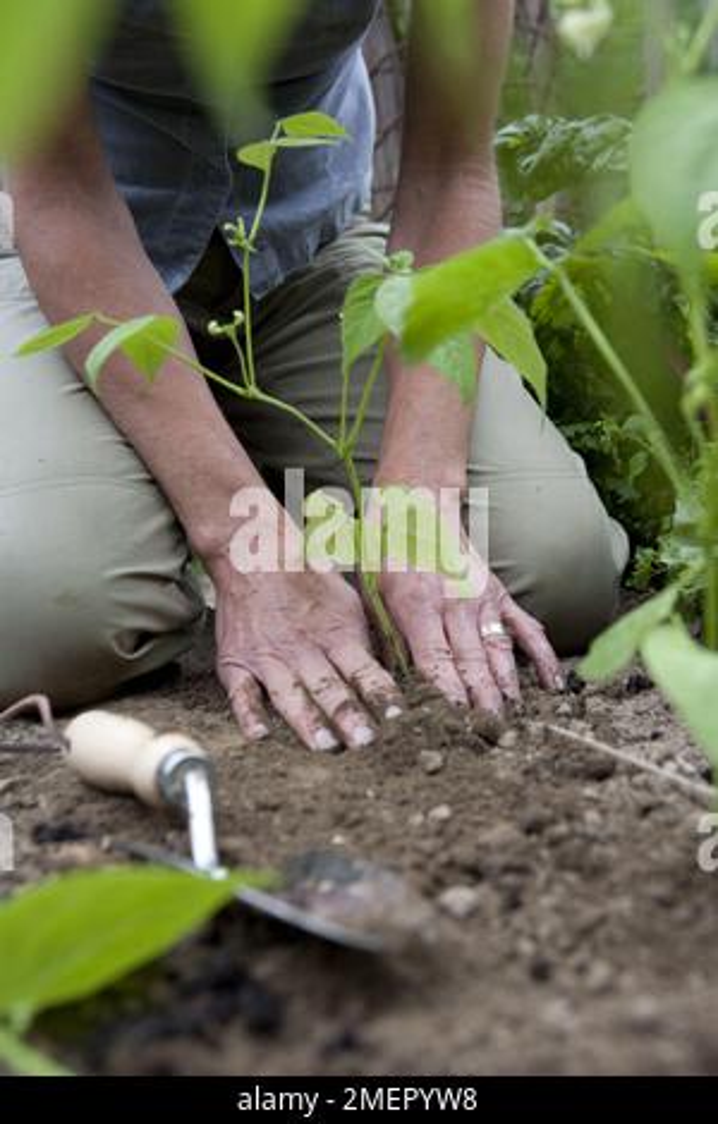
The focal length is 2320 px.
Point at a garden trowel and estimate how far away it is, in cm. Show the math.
Location: (302, 878)
Edge pixels: (68, 725), (412, 941)
Span in the image = √((412 − 68)² + (941 − 725)²) = 406 px
Actual span ≈ 23.0 cm
Distance from the camera = focal length × actual span ÷ span in the image = 2320 × 23.0 ÷ 406 = 131.4 cm
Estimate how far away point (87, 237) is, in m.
1.935
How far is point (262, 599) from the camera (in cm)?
186.4
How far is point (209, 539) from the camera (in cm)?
192.3
